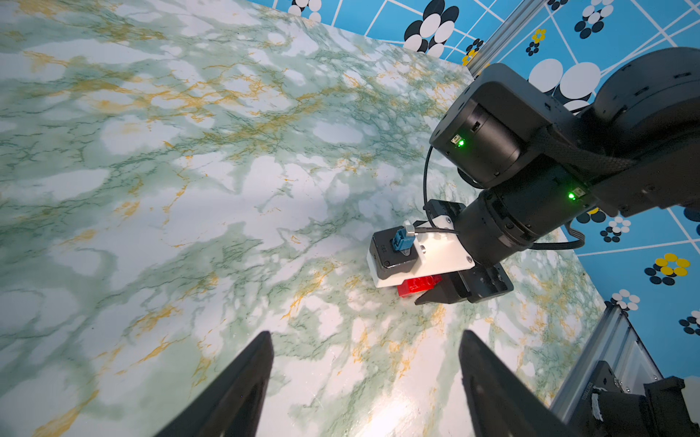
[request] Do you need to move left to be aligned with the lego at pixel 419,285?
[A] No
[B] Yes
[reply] [A]
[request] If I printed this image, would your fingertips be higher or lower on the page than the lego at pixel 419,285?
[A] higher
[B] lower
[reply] [B]
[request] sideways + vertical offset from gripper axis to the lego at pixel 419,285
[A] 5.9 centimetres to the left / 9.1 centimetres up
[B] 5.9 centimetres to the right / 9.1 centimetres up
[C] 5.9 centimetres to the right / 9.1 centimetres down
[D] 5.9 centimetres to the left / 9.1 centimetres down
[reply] [C]
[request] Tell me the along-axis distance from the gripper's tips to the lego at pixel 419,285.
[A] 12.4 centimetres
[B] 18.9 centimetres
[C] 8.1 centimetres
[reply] [A]
